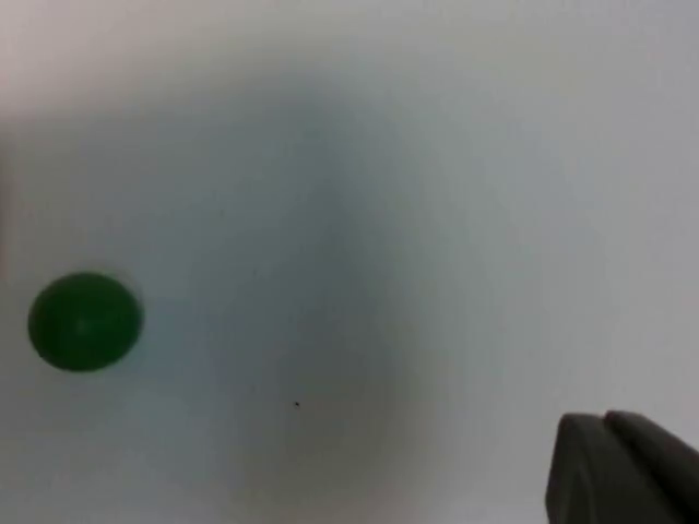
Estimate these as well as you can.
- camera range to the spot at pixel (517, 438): 293 mm
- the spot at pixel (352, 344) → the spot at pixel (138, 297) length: 105 mm
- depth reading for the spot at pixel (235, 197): 329 mm
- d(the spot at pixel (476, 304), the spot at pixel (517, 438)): 62 mm
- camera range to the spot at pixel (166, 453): 300 mm
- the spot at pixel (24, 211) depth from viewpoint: 332 mm
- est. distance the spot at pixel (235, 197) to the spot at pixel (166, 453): 125 mm
